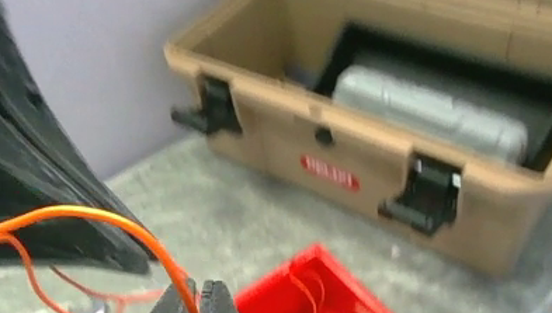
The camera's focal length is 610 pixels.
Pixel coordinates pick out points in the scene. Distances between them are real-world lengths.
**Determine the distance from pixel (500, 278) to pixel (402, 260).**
0.101 m

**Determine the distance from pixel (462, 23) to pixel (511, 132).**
0.168 m

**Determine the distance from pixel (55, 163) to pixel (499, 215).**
0.435 m

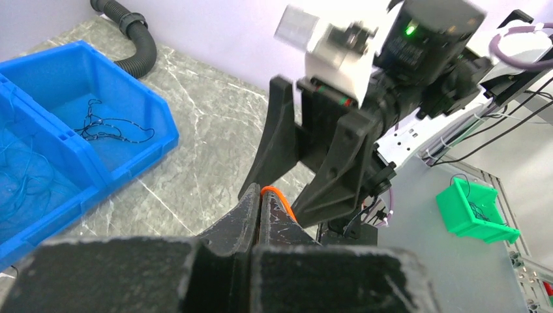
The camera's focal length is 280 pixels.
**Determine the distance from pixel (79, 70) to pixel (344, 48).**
0.540 m

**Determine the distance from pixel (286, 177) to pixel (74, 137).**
0.387 m

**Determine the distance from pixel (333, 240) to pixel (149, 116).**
0.421 m

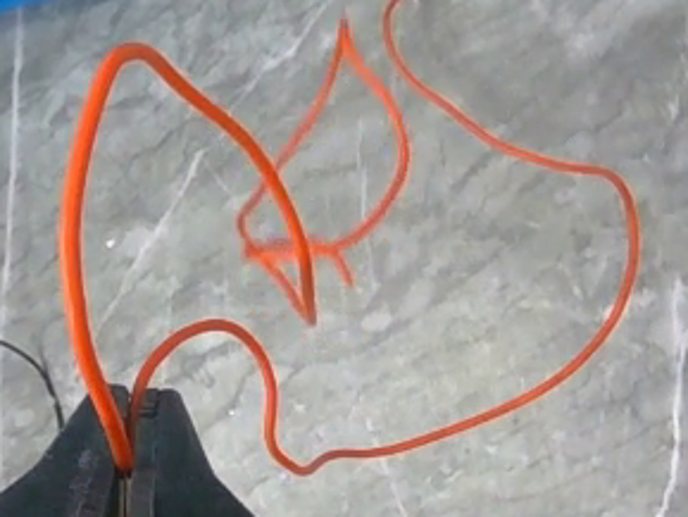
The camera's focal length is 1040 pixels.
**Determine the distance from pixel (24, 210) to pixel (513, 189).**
0.179 m

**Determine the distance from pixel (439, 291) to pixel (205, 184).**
0.086 m

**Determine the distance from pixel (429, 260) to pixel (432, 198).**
0.017 m

